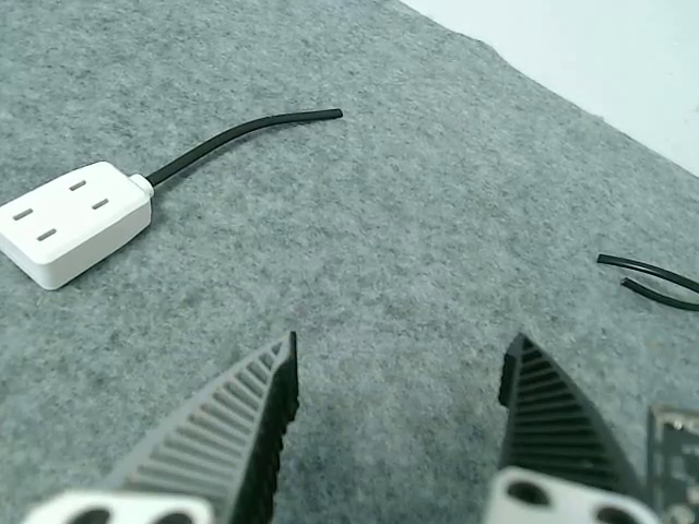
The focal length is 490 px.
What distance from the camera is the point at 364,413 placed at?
18.6cm

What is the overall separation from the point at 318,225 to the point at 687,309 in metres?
0.22

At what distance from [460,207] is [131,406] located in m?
0.19

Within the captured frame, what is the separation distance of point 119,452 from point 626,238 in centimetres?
29.3

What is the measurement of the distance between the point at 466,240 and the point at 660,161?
222mm

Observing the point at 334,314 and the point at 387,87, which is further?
the point at 387,87

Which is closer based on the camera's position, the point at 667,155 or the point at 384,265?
the point at 384,265

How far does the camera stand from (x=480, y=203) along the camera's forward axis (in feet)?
0.91

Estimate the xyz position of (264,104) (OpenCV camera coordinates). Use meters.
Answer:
(-0.044, -0.086, 0.266)

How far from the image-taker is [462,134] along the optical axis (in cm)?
30.9

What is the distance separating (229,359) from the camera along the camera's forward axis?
0.596 ft

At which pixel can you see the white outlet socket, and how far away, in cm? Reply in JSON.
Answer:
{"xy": [71, 225], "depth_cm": 17.2}

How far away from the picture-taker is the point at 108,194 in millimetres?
184

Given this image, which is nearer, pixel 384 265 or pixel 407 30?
pixel 384 265

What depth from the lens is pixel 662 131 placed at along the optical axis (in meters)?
0.37

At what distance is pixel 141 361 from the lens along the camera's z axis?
0.563 ft

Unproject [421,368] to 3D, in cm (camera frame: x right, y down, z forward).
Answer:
(3.1, 4.4, 20.4)

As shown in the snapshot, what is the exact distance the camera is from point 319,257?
220mm
